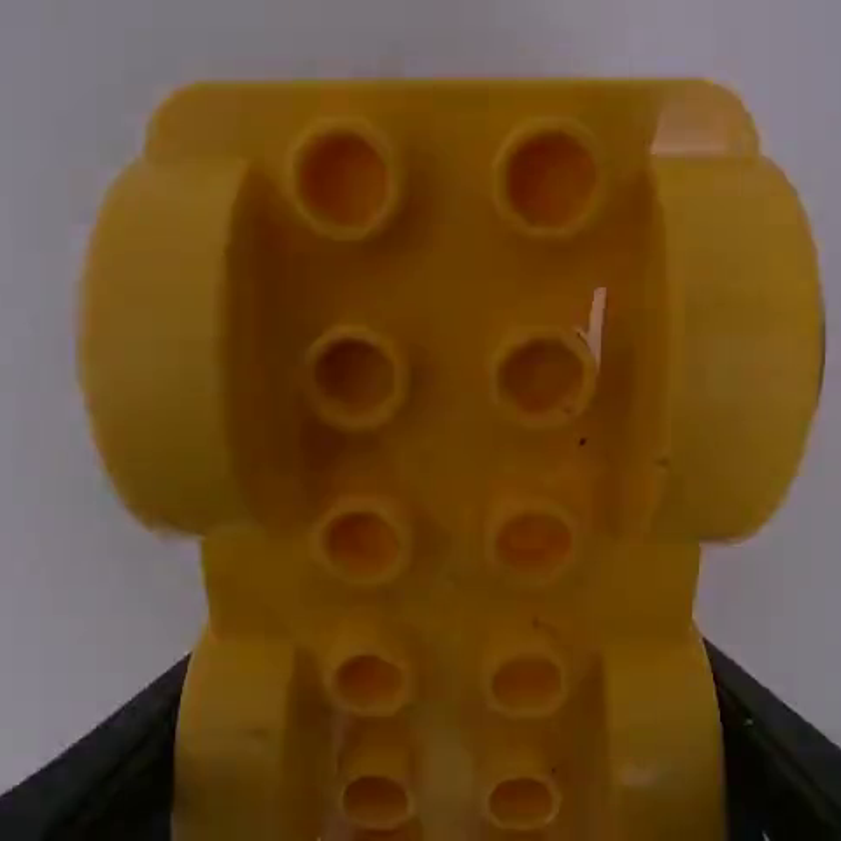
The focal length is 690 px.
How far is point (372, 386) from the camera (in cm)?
6.3
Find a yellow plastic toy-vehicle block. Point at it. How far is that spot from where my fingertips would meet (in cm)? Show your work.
Where the fingertips would meet: at (451, 675), depth ≈ 9.5 cm
Yellow plastic toy-vehicle block: at (442, 333), depth ≈ 6.2 cm
Ahead = object depth - fingertip depth = 6.2 - 9.5 = -3.3 cm
Right of the fingertips ≈ -0.1 cm
Down from the fingertips ≈ -4.3 cm
Straight-line distance = √(ahead² + right² + down²) = √((-3.3)² + (-0.1)² + (-4.3)²) = 5.4 cm
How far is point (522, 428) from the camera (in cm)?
6.4
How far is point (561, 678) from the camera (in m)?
0.07
